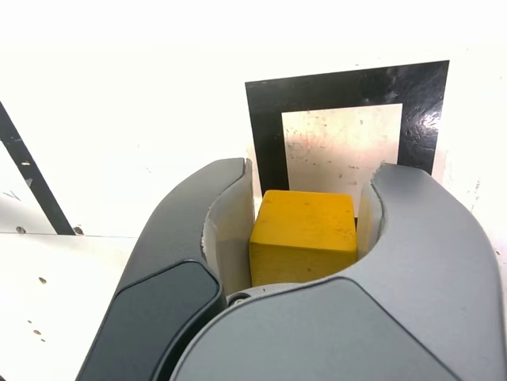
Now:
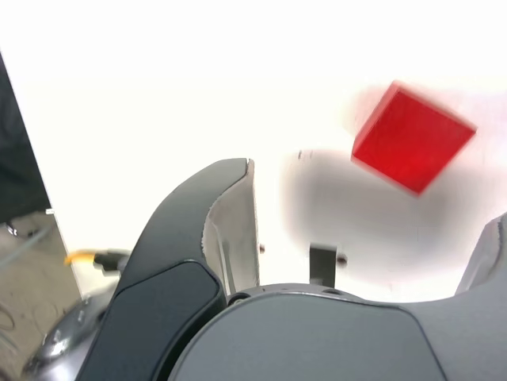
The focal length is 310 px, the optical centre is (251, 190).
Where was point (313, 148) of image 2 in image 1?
out of view
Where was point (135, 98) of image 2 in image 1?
out of view
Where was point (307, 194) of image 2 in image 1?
out of view
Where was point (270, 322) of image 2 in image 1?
moved
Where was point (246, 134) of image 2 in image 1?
out of view
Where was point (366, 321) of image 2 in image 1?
on the gripper
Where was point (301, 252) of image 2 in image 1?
out of view
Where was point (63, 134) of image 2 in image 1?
out of view
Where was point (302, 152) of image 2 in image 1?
out of view
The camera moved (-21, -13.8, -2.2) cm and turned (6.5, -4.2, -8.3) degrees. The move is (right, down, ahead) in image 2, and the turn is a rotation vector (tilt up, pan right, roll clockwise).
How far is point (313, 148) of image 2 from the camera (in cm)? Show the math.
Match in image 1: out of view, so can't triangulate
Depth by eye ≈ 20.8 cm
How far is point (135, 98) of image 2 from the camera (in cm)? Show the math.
Match in image 1: out of view, so can't triangulate
Depth by eye ≈ 23.9 cm
